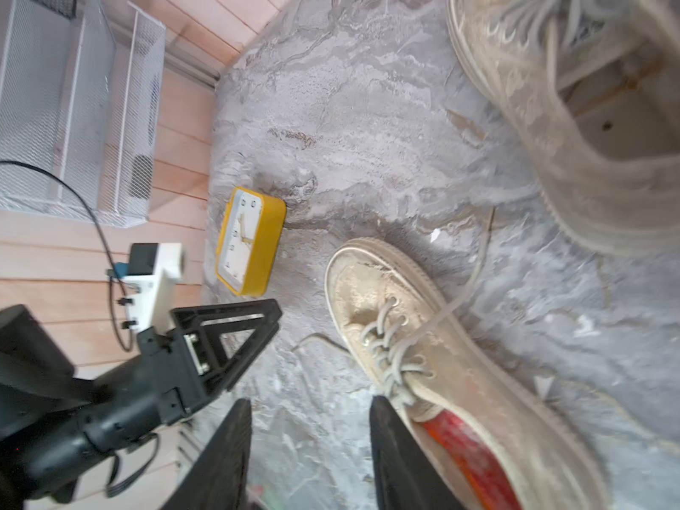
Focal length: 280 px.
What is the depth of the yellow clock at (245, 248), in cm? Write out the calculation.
Real size ≈ 15.1 cm
Edges: (234, 293), (260, 193)
Apparent size = √((260 - 234)² + (293 - 193)²) = 103 px
Depth = focal length × real size / apparent size = 280 × 15.1 / 103 = 41.0 cm
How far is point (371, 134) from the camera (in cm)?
33.0
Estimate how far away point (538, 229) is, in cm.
21.2
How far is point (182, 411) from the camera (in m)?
0.196
